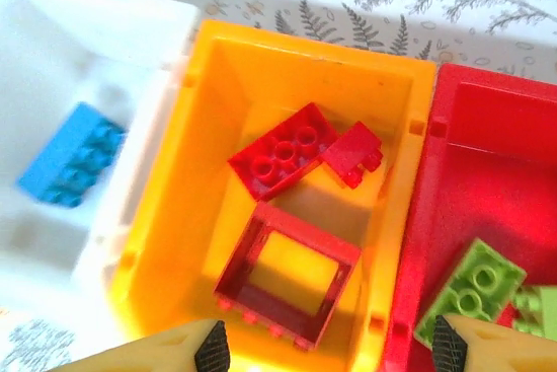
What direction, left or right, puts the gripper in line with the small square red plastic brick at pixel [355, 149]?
right

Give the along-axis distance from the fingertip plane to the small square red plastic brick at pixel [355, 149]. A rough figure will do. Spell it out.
fourteen centimetres

